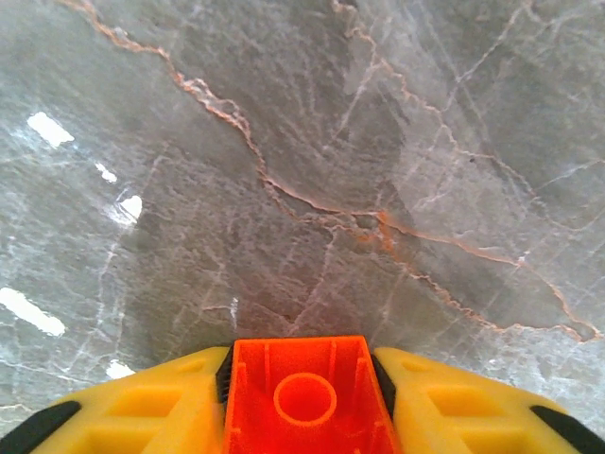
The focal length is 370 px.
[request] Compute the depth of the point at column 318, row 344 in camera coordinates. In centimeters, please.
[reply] 9 centimeters
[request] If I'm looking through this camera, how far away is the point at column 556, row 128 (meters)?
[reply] 0.07 meters
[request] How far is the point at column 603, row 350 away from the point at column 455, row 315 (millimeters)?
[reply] 48 millimeters
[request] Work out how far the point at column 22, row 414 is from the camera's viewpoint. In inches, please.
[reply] 4 inches
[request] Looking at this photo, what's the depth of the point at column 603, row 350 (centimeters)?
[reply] 10 centimeters
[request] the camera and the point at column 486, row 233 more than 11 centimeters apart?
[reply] no
